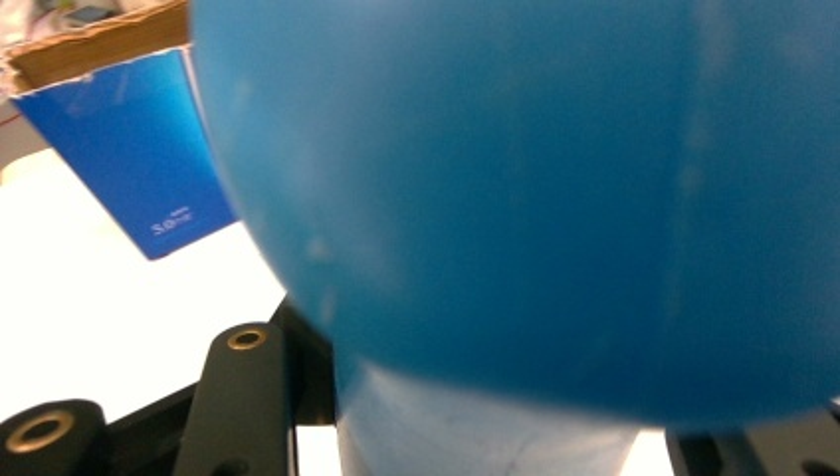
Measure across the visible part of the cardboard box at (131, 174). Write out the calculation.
True size ≈ 19.1 cm
Edges: (91, 26), (154, 257)
Size in the image = √((154 - 91)² + (257 - 26)²) = 239 px
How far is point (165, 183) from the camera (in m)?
0.348
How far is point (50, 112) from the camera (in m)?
0.277
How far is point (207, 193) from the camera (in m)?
0.374
